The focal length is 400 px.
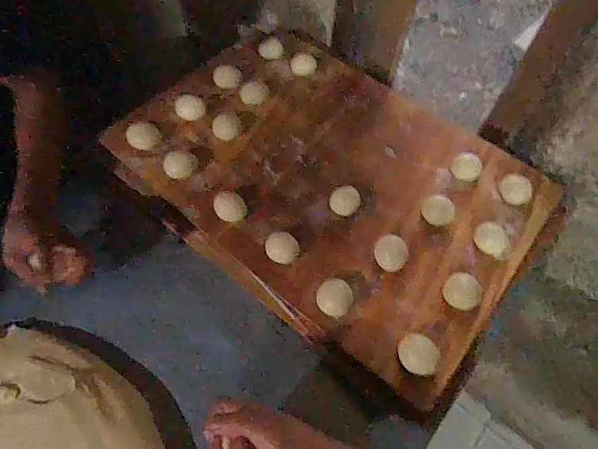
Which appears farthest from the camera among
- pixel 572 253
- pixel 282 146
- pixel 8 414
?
pixel 572 253

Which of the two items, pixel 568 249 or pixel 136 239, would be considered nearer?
pixel 136 239

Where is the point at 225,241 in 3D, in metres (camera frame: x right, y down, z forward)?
(-0.104, 0.023, 0.562)

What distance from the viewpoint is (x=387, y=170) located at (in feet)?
2.059

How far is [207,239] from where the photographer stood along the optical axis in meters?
0.565

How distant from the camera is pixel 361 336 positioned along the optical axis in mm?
486

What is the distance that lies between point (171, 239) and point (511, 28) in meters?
0.636

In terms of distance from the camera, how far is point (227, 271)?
0.543m

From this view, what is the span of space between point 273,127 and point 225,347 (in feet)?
1.182

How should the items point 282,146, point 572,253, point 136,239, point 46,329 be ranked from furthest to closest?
1. point 572,253
2. point 282,146
3. point 136,239
4. point 46,329

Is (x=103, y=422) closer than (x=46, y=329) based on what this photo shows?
Yes

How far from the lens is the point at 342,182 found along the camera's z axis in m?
0.608

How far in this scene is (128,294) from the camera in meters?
0.539

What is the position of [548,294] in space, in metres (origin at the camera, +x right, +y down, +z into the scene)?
(0.526, 0.147, 0.838)

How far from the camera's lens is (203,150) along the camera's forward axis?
2.068 feet

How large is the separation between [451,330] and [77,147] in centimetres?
58.1

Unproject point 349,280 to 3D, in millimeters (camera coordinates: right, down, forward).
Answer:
(66, 74, 522)

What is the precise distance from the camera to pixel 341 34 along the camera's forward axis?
77.4 cm

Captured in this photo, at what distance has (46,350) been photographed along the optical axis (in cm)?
48.0

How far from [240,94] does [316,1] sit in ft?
0.819

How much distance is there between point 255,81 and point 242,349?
457 millimetres

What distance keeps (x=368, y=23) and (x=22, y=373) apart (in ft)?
2.559

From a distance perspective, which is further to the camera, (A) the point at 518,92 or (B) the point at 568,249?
(B) the point at 568,249
